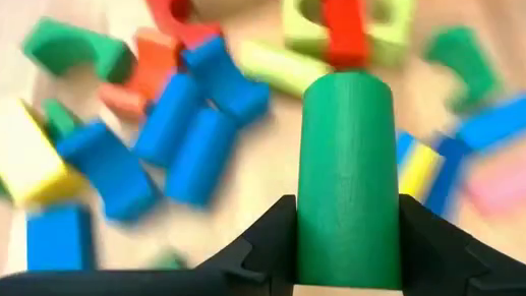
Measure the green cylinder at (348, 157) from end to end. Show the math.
Actual span ~ 5.9 cm
Opposite edges: (348, 72), (348, 286)
Span in the image = 286 - 72 = 214 px
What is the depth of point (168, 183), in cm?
19.0
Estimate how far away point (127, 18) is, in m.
0.26
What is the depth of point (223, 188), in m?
0.22
